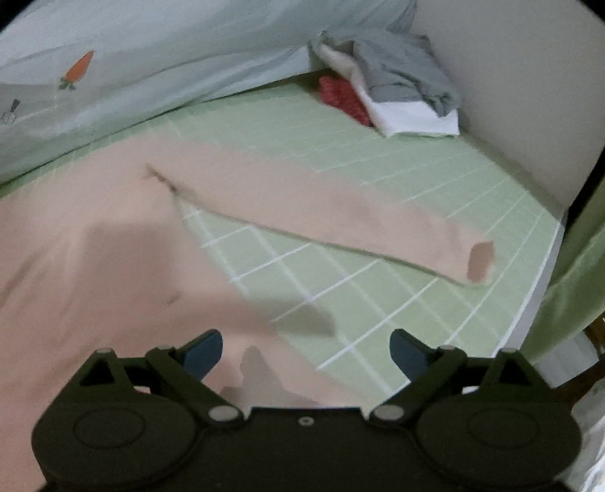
The picture puts the surface at (545,265) at a depth of 27.0 cm.
Going straight from the surface at (97,312) to the surface at (310,92) covers 58.6 cm.
The distance between the camera and the surface at (310,92) comes out to 54.8 cm.
distance from the surface at (190,193) to the surface at (545,265) is roughly 44.0 cm
